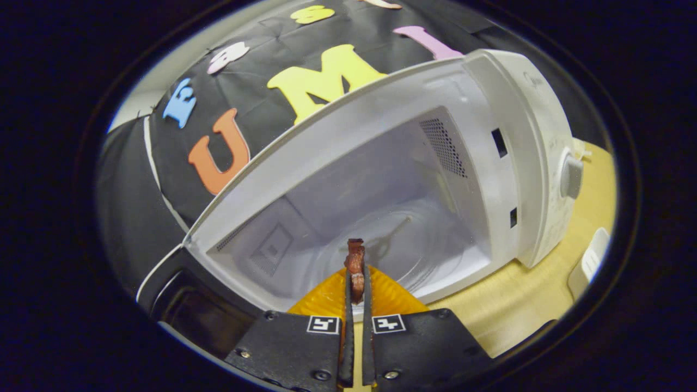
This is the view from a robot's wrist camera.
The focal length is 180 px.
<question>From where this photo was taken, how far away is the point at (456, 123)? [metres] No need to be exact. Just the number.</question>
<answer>0.09</answer>
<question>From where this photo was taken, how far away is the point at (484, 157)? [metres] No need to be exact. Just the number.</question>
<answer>0.10</answer>
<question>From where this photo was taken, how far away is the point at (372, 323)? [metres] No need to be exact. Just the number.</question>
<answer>0.06</answer>
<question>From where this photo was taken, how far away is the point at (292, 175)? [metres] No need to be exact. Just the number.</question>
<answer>0.11</answer>
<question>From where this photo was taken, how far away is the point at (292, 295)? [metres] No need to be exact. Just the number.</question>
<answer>0.25</answer>
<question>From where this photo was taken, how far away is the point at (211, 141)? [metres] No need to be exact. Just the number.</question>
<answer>0.44</answer>
